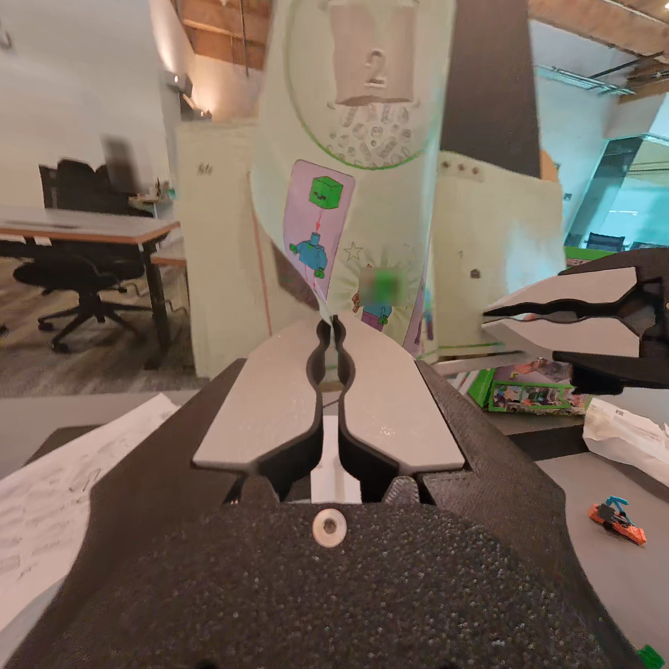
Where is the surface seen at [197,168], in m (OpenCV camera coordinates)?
(-0.089, -0.107, 0.182)

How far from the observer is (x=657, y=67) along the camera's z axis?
12.520ft

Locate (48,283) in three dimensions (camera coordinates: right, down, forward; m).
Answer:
(-1.588, -0.283, 1.557)

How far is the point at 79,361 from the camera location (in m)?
1.610

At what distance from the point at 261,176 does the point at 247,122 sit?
0.113m

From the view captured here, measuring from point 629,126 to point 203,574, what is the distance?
685.9cm

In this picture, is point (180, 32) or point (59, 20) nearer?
point (59, 20)

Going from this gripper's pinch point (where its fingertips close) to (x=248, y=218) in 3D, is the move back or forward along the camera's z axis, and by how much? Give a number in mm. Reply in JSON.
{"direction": "forward", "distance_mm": 45}

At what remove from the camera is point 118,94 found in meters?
3.172

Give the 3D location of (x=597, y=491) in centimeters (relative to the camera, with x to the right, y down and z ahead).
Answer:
(32.5, 19.4, 34.8)

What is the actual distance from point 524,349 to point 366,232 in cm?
16.4

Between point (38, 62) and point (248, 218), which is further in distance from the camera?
point (38, 62)

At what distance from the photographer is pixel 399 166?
130 mm

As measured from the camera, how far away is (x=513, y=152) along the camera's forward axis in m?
0.283

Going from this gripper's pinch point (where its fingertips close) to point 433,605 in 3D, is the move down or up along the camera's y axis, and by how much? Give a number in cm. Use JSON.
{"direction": "down", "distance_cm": 4.9}

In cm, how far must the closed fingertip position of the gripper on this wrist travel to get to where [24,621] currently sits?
25.2

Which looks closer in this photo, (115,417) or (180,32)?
(115,417)

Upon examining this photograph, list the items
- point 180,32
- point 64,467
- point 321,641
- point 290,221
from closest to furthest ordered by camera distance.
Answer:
1. point 321,641
2. point 290,221
3. point 64,467
4. point 180,32

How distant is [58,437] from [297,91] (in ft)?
1.423

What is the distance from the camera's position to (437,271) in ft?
0.795

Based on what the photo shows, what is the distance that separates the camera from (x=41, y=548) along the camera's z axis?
0.626ft

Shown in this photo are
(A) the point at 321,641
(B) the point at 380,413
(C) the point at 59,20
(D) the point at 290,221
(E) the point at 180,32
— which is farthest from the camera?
(E) the point at 180,32

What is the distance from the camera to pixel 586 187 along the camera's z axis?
15.835 feet

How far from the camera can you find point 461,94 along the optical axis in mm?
257

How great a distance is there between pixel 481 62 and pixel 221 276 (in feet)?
1.050

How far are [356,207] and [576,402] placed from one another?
552 millimetres

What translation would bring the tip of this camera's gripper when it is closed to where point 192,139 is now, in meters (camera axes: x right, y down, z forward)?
(-0.091, -0.117, 0.037)
